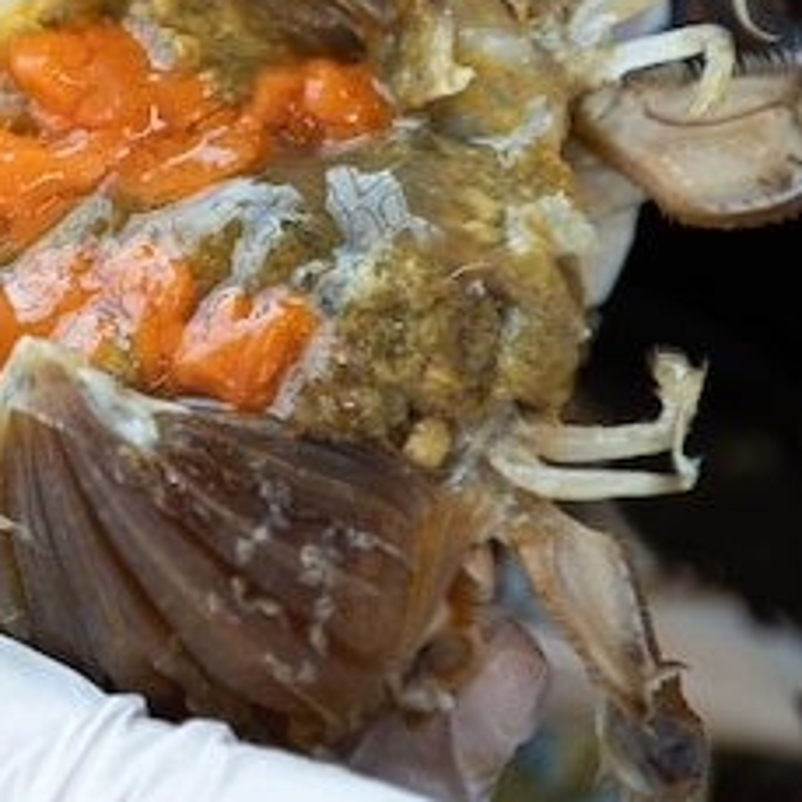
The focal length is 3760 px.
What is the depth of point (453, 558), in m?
0.437
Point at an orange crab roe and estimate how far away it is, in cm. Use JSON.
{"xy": [127, 162], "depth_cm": 44.2}
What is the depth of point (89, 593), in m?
0.429
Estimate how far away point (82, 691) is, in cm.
43.1
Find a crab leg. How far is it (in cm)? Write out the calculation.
Location: (614, 649)
Edges: (541, 502), (684, 793)
Apparent span = sqrt((684 - 541)^2 + (793 - 502)^2) = 324 px
True span: about 3.8 cm
Depth = focal length * true span / apparent span = 3760 * 3.8 / 324 = 44.1 cm
